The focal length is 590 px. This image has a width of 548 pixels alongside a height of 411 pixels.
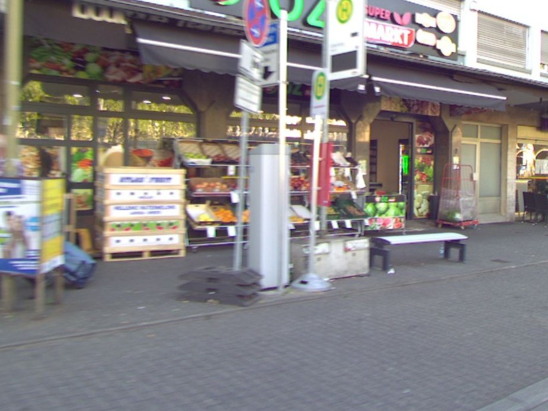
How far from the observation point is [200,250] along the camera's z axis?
9.57 m

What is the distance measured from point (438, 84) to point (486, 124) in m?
5.64

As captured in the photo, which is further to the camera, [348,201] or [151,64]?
[348,201]

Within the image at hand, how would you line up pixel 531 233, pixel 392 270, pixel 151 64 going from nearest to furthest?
1. pixel 392 270
2. pixel 151 64
3. pixel 531 233

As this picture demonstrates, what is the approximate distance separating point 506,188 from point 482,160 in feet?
4.20

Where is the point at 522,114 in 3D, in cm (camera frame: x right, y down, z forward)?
(718, -254, 1627)

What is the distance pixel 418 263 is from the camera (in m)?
8.97

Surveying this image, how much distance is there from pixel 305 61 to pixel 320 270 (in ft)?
10.6

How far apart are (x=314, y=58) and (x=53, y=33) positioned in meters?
3.86

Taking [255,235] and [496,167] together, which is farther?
[496,167]

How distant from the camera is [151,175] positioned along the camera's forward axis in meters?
9.03

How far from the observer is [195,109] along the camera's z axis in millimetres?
10480

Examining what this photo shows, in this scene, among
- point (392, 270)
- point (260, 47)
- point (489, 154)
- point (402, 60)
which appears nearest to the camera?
point (260, 47)

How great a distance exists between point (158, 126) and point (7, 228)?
11.2 metres

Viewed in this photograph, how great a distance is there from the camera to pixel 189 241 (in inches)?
378

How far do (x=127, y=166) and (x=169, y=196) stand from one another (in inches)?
37.8

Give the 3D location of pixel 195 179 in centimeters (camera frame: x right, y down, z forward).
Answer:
(-126, -42, 981)

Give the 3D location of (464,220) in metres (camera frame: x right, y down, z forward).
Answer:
(4.51, 0.34, 13.54)

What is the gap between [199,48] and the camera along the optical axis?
7964 millimetres

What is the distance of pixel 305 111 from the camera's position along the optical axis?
18.4m

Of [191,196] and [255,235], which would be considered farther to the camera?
[191,196]

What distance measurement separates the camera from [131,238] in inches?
355

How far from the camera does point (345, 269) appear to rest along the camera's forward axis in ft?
25.9
